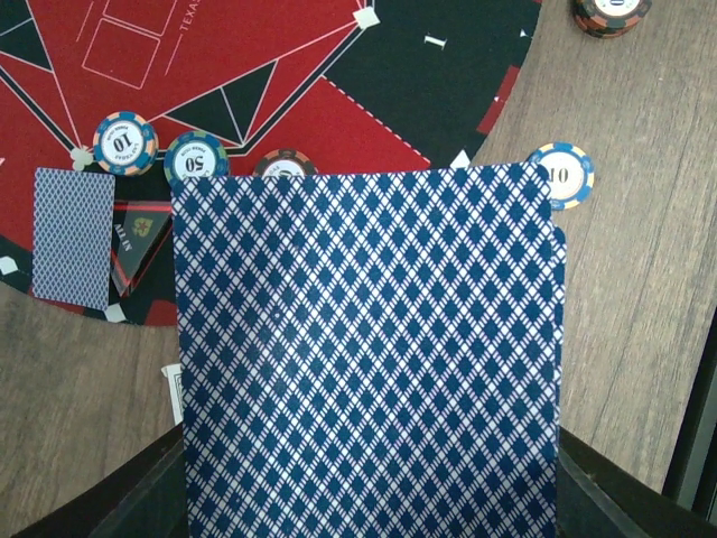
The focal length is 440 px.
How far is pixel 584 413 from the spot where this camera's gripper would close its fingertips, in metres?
0.211

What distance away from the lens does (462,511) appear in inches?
2.74

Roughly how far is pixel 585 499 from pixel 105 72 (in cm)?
34.5

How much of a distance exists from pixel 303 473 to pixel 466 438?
2.8 centimetres

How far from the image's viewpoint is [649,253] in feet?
0.832

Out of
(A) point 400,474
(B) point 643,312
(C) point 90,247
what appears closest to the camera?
(A) point 400,474

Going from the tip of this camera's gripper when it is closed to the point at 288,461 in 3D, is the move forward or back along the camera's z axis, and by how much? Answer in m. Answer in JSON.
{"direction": "back", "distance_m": 0.022}

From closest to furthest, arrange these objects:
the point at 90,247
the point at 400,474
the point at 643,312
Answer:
the point at 400,474 → the point at 643,312 → the point at 90,247

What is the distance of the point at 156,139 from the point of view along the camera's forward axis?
10.87 inches

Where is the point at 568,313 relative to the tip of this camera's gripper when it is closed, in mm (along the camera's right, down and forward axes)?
(121, -11, 162)

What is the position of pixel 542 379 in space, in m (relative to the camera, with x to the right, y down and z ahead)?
(0.028, 0.017, 0.068)

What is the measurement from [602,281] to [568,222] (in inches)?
1.57

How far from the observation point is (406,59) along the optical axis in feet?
0.877

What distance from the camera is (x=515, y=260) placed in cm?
6.8

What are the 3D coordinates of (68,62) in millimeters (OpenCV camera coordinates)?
(-197, -141, 290)

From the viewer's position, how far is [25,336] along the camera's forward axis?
0.292 m

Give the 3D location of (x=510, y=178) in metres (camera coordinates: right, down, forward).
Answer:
(0.023, -0.014, 0.067)

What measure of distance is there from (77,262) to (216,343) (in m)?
0.262

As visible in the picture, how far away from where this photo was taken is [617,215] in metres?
0.256

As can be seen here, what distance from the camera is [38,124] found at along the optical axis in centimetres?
29.2

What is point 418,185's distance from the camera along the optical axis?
0.070 metres

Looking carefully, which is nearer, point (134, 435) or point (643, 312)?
point (643, 312)

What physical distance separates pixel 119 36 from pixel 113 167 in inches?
3.66

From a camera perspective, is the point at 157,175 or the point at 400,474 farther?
the point at 157,175

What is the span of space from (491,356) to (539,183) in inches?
1.09

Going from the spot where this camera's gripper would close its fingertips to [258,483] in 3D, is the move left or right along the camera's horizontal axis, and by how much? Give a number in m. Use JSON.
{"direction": "left", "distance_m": 0.018}
